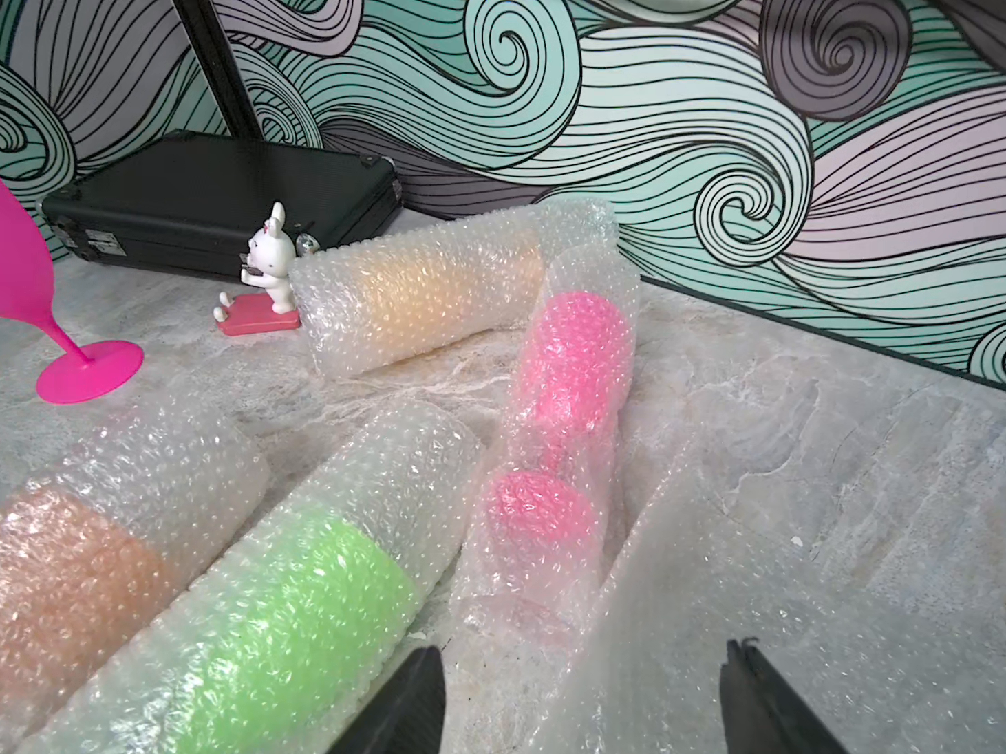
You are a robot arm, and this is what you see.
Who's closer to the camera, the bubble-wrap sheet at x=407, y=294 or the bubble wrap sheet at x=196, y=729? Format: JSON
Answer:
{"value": "bubble wrap sheet"}
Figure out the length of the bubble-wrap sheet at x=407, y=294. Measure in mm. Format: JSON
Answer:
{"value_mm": 307}
